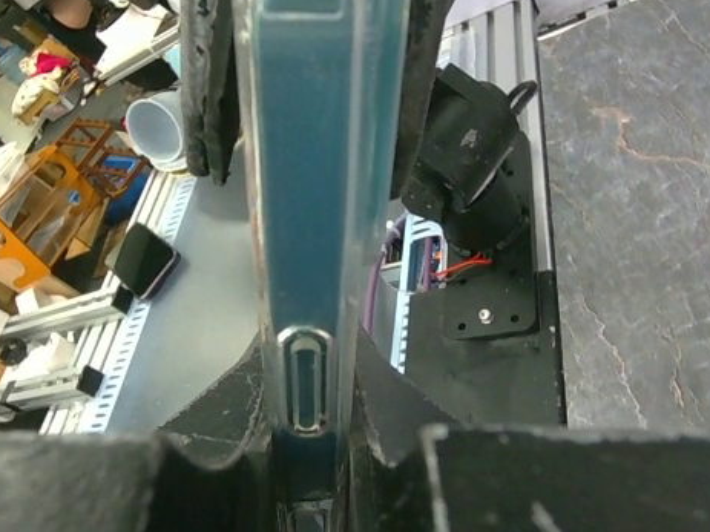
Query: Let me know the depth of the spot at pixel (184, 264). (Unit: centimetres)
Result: 72.6 centimetres.
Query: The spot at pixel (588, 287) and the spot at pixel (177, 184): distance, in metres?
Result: 0.611 metres.
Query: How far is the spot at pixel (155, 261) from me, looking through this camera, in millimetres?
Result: 731 millimetres.
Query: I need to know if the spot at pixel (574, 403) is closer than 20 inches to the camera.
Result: Yes.
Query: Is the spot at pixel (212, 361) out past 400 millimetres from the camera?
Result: Yes.
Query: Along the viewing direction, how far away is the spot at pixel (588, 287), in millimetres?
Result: 430 millimetres.
